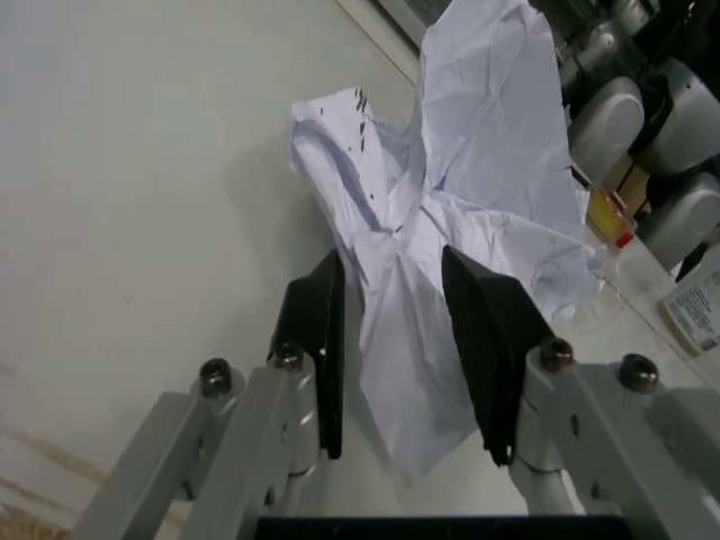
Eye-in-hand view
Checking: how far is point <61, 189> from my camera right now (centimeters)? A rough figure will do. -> 10 centimeters.
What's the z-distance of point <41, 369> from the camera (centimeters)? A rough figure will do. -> Maybe 8 centimeters.
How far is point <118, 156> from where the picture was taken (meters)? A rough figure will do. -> 0.11 meters from the camera.
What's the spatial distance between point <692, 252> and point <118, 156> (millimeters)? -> Around 882 millimeters, point to point.
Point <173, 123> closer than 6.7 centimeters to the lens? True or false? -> false
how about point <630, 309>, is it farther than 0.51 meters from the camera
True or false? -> false
